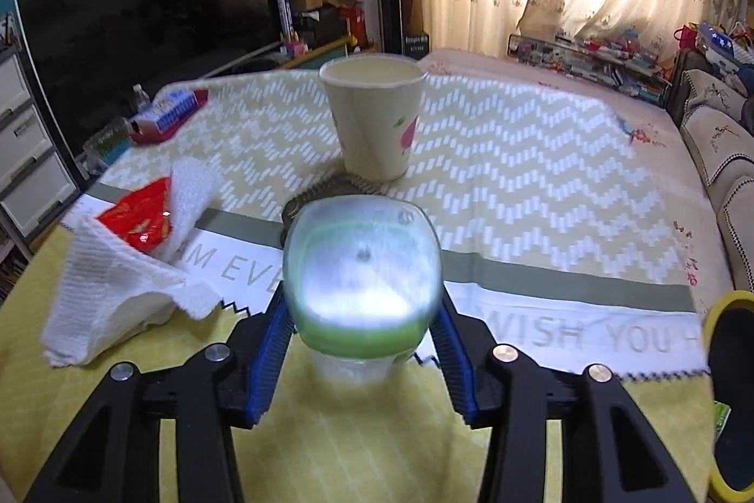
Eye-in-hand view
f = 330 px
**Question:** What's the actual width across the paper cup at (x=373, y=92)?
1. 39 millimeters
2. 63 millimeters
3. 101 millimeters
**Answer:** 2

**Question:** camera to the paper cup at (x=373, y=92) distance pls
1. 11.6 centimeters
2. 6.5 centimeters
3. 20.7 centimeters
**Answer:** 3

